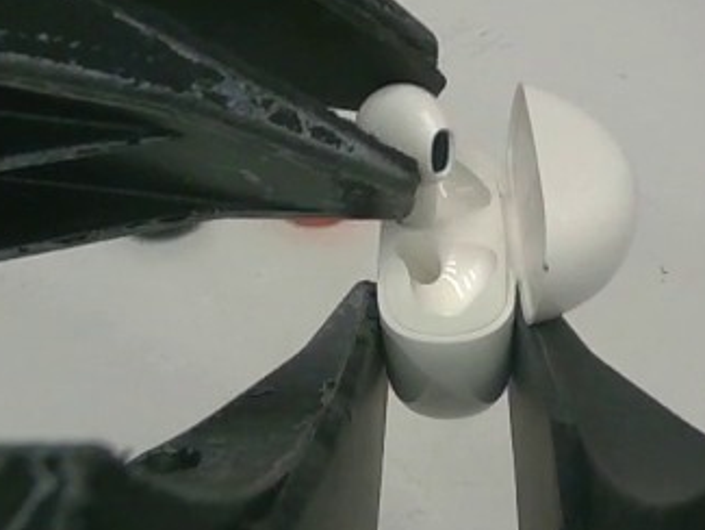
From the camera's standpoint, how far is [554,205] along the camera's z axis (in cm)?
11.2

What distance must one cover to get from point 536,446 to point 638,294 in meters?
0.330

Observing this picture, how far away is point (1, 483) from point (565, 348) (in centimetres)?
8.5

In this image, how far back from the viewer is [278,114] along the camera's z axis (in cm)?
10.1

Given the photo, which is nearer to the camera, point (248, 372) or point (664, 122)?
point (248, 372)

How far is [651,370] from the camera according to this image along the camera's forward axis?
37.7 cm

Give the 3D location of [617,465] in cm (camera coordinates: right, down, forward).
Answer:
(2.3, 1.7, 7.2)

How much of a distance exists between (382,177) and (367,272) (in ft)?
1.004

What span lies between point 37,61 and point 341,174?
0.039m

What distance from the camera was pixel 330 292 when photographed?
0.409 m

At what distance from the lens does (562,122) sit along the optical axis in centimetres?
12.4

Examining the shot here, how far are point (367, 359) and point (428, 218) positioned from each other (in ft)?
0.085

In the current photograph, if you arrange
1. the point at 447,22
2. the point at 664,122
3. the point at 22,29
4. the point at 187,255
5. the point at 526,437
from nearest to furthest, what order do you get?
the point at 22,29 < the point at 526,437 < the point at 187,255 < the point at 664,122 < the point at 447,22

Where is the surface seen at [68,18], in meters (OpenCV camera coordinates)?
(-0.027, -0.024, 0.084)

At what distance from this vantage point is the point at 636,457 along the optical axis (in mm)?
75

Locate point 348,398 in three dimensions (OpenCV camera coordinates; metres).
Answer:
(0.000, 0.015, 0.095)

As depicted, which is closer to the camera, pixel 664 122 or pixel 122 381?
pixel 122 381

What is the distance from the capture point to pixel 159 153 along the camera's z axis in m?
0.107

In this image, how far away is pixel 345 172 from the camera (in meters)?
0.108

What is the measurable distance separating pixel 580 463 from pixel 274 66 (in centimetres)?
7.8

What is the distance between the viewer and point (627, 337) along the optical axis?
1.280ft

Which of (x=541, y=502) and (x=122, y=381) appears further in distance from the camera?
(x=122, y=381)

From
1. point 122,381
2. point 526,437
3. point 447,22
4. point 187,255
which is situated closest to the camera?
point 526,437
